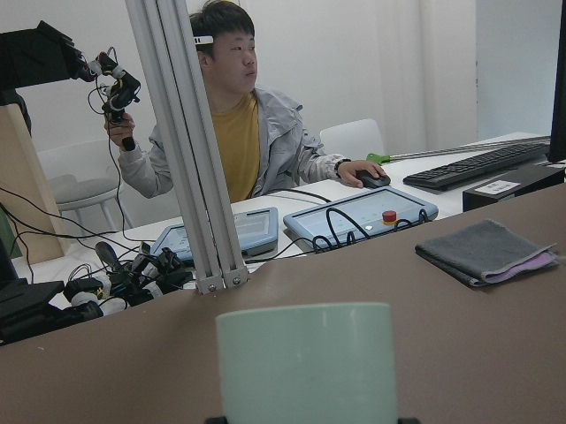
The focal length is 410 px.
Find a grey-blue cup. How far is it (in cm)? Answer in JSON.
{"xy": [311, 364], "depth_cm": 11.9}
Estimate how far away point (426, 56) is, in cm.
226.9
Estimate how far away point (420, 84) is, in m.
2.385
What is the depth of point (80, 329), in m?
0.520
